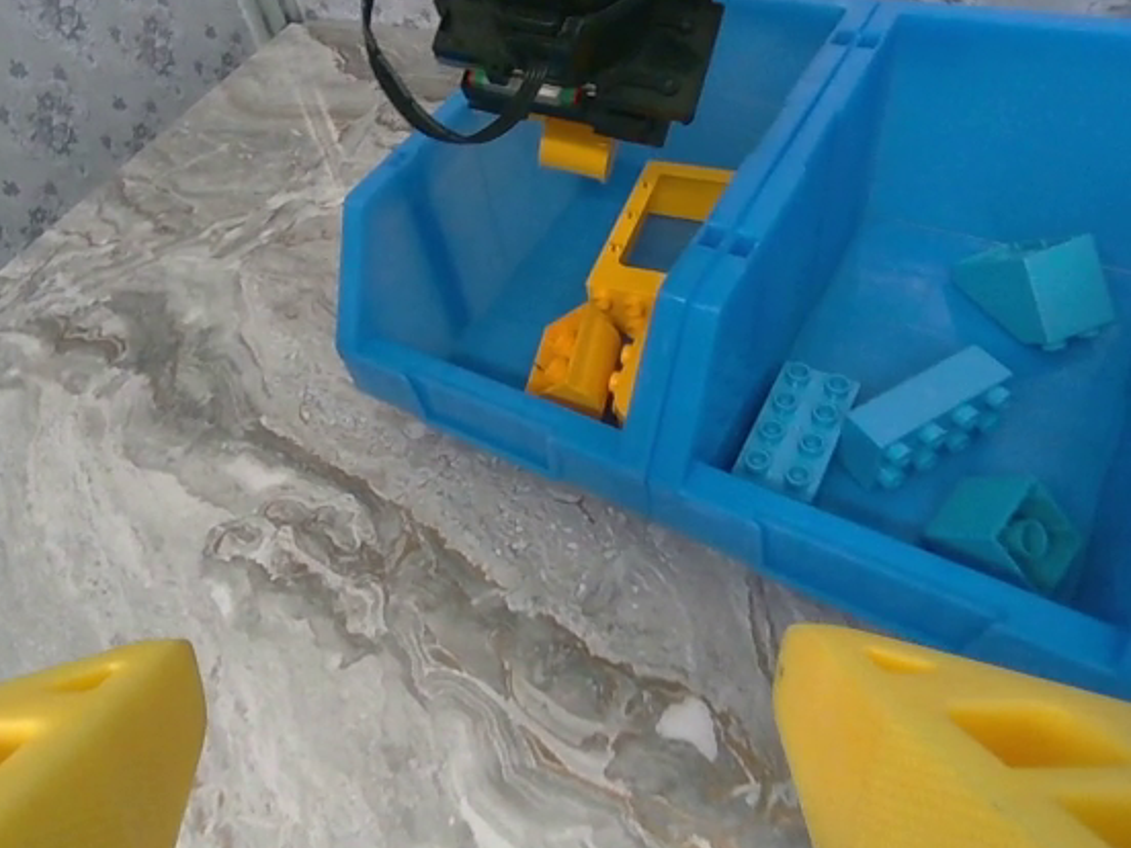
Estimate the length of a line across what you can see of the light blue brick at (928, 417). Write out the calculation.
True size ≈ 7.0 cm
Endpoints: (845, 464), (1009, 372)
Apparent size = √((1009 − 845)² + (464 − 372)²) = 188 px
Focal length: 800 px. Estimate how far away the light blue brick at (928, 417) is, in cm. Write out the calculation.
Distance from the camera = focal length × true size / apparent size = 800 × 7.0 / 188 = 29.8 cm
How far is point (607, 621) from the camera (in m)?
0.310
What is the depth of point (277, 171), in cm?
56.2
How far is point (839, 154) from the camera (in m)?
0.322
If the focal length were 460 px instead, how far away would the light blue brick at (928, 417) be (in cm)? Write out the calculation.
Distance from the camera = focal length × true size / apparent size = 460 × 7.0 / 188 = 17.1 cm
